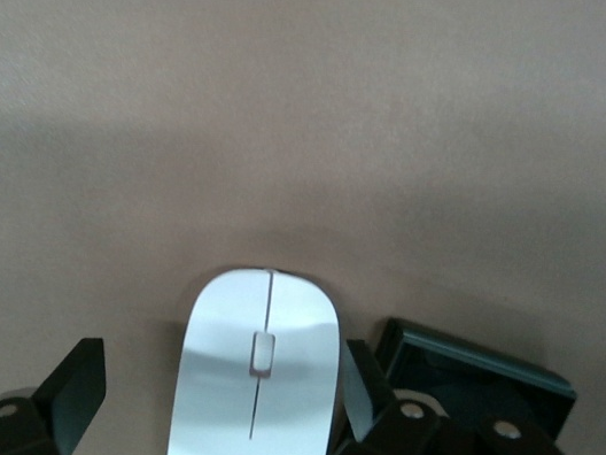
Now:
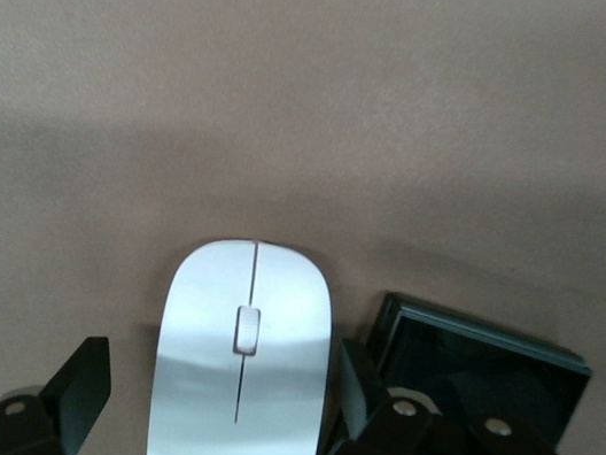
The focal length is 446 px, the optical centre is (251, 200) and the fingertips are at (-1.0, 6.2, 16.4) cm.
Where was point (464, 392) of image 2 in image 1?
[462, 412]
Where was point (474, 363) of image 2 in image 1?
[470, 388]
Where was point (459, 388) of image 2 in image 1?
[458, 410]
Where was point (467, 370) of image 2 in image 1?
[464, 394]
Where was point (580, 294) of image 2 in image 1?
[567, 322]
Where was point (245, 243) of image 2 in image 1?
[260, 272]
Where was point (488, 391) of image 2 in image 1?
[483, 412]
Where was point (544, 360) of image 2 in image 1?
[533, 384]
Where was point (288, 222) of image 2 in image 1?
[299, 247]
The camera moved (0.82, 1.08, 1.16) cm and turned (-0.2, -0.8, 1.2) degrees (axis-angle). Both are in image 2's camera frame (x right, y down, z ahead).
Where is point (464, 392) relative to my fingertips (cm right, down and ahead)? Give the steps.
In image 1: (462, 412)
Lens distortion: small
Corrected for the turn = (462, 412) rotated by (0.2, 0.8, -1.2) degrees = (474, 407)
Shift in y = 407 - 392 = 15 px
Pixels from centre = 407 - 200 = 207 px
Depth = (focal length * move down - pixels from centre * move ahead) / shift = (446 * 1.08 - 207 * 1.16) / 15 = (481.68 - 240.12) / 15 = 241.56 / 15 = 16.1 cm
Right of the camera = (x - centre x) * depth / focal length = (464 - 251) * 16.1 / 446 = 7.7 cm
Down from the camera = (y - centre y) * depth / focal length = (392 - 200) * 16.1 / 446 = 6.9 cm
Offset = (right, down, depth) - fingertips = (7.7, 6.9, 16.1) - (-1.0, 6.2, 16.4) = (8.7, 0.7, -0.3) cm
Would closing now pinch that exact spot? no
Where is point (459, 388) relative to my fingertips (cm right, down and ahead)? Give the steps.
In image 1: (458, 410)
Lens distortion: small
Corrected for the turn = (458, 410) rotated by (0.2, 0.8, -1.2) degrees = (470, 405)
Shift in y = 405 - 388 = 17 px
Pixels from centre = 405 - 200 = 205 px
Depth = (focal length * move down - pixels from centre * move ahead) / shift = (446 * 1.08 - 205 * 1.16) / 17 = (481.68 - 237.8) / 17 = 243.88 / 17 = 14.3 cm
Right of the camera: about 6.8 cm
Down from the camera: about 6.2 cm
Offset = (right, down, depth) - fingertips = (6.8, 6.2, 14.3) - (-1.0, 6.2, 16.4) = (7.8, 0.0, -2.1) cm
Would closing now pinch that exact spot? no
